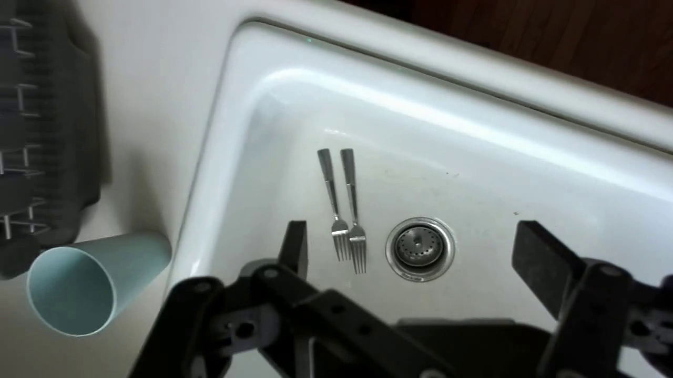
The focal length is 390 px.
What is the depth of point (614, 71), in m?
1.311
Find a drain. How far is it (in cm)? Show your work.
Location: (419, 244)
Endpoints: (386, 249), (454, 249)
Size in pixels = 454 - 386 = 68 px
Real size ≈ 11.5 cm
Distance from the camera = focal length · real size / size in pixels = 390 · 11.5 / 68 = 66.0 cm
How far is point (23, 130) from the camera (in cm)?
38.9
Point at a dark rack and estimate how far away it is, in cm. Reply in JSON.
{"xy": [58, 130], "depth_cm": 43.9}
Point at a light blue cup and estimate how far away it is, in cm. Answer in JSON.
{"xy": [134, 256], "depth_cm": 41.0}
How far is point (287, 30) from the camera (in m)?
0.427
